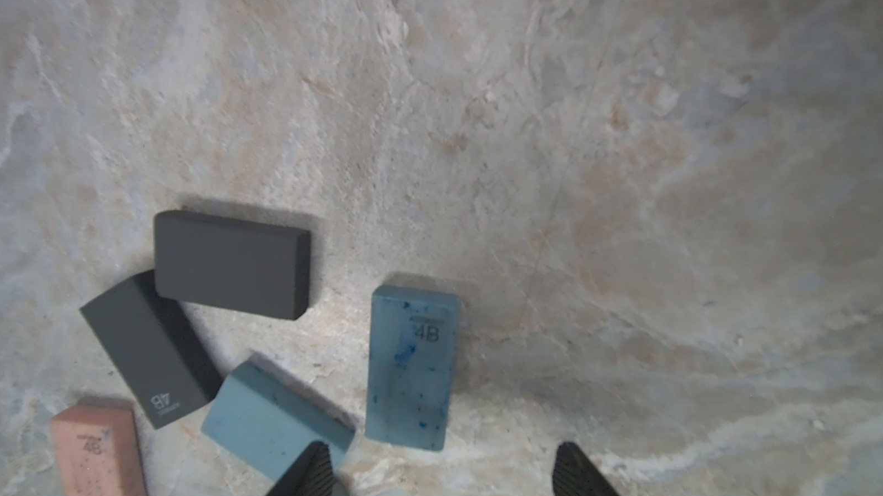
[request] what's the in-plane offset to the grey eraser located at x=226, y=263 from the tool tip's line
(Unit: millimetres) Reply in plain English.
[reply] Adjust 64 mm to the left and 36 mm up.
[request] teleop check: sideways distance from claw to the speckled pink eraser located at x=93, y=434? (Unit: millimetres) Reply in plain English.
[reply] 121 mm to the left.
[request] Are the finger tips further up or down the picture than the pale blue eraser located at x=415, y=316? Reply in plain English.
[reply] In the picture, the finger tips appear further down.
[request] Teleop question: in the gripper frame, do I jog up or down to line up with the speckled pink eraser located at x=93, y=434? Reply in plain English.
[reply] In the end effector's frame, pointing straight at the speckled pink eraser located at x=93, y=434 requires the gripper to move down.
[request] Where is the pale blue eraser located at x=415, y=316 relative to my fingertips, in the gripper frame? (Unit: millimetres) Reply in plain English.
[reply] The fingertips will meet the pale blue eraser located at x=415, y=316 after a gripper-frame move of 9 mm to the left, 26 mm up and 24 mm forward.
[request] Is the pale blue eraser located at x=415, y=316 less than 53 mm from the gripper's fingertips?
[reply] yes
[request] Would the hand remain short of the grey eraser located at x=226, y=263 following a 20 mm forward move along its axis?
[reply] yes
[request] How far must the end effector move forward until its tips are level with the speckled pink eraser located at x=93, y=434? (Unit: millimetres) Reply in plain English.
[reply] 25 mm along the approach axis.
